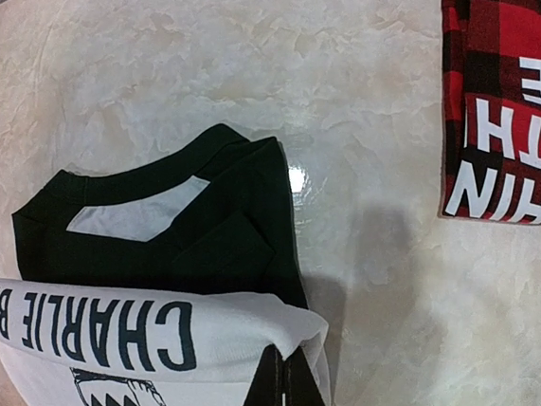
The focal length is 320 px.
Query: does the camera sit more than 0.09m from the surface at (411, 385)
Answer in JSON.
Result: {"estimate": true}
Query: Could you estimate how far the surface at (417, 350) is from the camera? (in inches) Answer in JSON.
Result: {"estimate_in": 8.0}
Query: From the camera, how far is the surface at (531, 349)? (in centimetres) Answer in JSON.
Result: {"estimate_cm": 18.4}
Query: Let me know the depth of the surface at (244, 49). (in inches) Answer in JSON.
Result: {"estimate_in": 9.1}
